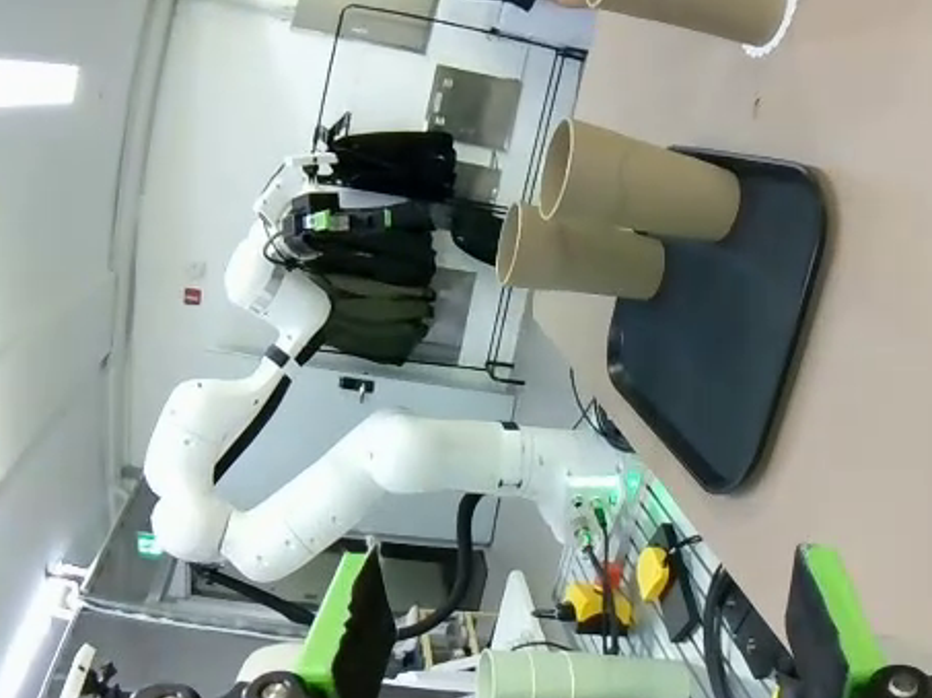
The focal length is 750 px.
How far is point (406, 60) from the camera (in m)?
3.977
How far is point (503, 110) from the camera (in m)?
4.212
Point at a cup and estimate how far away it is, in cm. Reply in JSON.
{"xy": [610, 178], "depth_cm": 57.0}
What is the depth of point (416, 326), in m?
4.238
